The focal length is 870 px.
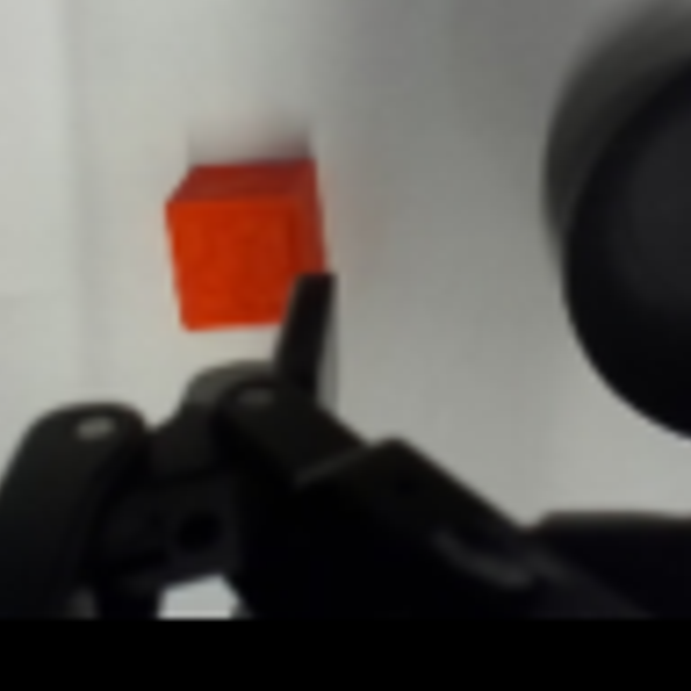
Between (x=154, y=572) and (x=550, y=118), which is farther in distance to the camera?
(x=550, y=118)

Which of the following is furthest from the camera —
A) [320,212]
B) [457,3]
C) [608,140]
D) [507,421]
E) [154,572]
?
[507,421]

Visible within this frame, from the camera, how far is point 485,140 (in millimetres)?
373

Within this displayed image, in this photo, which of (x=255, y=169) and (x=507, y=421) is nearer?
(x=255, y=169)

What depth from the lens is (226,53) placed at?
0.36 m

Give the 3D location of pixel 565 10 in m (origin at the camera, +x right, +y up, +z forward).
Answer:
(0.093, 0.141, 0.345)

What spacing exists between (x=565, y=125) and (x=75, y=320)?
0.799 feet

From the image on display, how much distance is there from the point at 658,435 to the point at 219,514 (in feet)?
1.21

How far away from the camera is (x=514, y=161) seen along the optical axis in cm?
37.7

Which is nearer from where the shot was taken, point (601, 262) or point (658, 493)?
point (601, 262)

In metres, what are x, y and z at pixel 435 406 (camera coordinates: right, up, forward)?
(0.044, -0.029, 0.436)

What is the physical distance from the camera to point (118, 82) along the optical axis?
14.61 inches

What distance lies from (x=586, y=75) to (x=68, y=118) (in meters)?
0.23

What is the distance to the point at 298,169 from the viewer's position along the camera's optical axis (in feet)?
1.21

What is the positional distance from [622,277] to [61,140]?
0.842 feet

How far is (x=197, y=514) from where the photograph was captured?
0.11 meters

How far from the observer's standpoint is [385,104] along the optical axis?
0.37 meters

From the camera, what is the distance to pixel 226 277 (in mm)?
354

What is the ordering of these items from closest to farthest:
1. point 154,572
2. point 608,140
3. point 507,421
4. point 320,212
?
point 154,572, point 608,140, point 320,212, point 507,421

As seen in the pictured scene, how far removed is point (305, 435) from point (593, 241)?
0.30m

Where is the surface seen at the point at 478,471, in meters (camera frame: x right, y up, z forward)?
(0.067, -0.062, 0.451)

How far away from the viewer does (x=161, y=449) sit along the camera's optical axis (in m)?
0.11

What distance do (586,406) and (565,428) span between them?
0.051 ft
